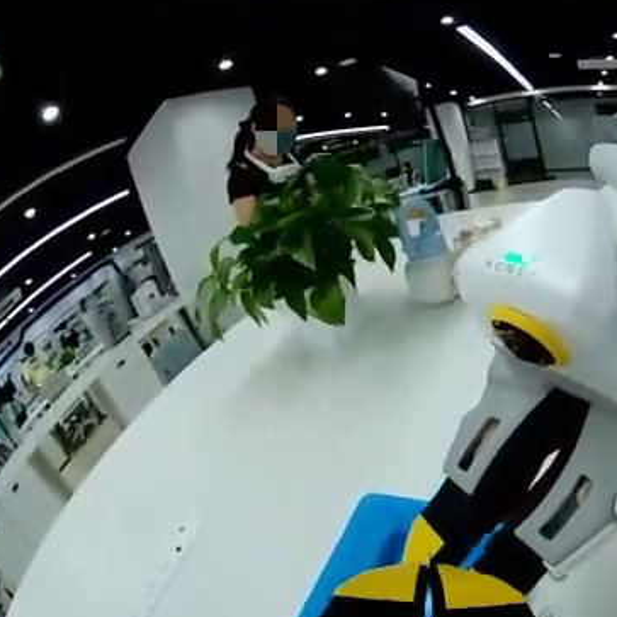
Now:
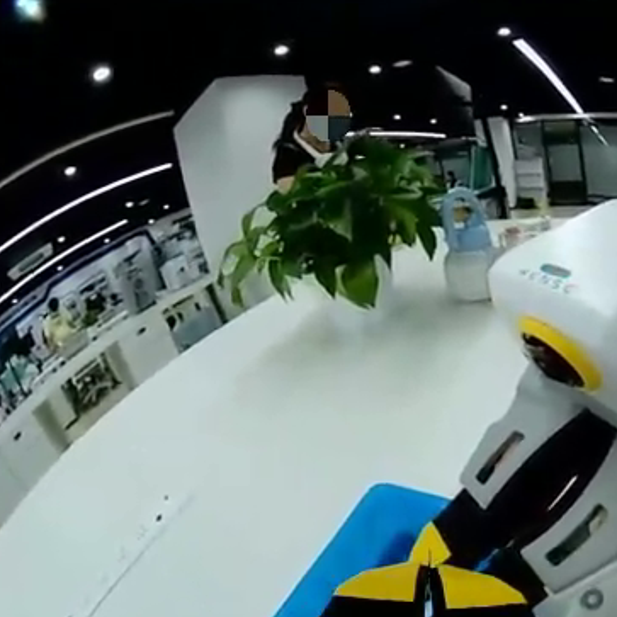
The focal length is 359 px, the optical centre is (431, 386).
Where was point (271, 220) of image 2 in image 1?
[237, 253]
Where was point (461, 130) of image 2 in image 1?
[412, 122]
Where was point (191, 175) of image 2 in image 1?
[148, 200]
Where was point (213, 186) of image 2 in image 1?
[171, 208]
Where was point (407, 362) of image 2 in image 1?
[380, 374]
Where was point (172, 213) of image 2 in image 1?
[134, 238]
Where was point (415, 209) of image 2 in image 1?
[371, 227]
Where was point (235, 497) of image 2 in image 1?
[244, 519]
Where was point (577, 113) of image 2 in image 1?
[527, 90]
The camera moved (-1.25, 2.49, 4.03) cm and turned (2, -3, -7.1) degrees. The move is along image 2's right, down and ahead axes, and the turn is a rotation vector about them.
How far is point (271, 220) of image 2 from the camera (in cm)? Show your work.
Same point in image 1: (237, 253)
Lens distortion: too large to triangulate
Depth ≈ 50.2 cm
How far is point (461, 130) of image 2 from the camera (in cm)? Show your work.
Same point in image 1: (412, 122)
Lens distortion: too large to triangulate
Depth ≈ 166.8 cm
